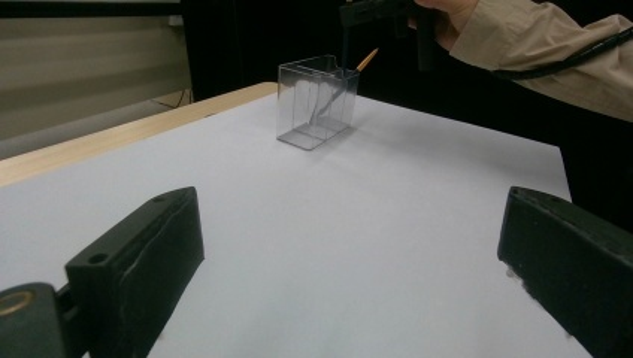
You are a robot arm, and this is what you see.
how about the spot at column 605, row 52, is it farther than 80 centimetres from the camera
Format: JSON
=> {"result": false}
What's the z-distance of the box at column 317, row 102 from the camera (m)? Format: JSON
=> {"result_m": 0.40}
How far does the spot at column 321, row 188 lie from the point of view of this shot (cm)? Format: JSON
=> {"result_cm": 36}
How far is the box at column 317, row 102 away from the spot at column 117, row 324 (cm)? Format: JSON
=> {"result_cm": 37}
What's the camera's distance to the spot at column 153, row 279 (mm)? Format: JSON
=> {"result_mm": 67}
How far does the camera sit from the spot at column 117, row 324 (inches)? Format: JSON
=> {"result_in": 2}
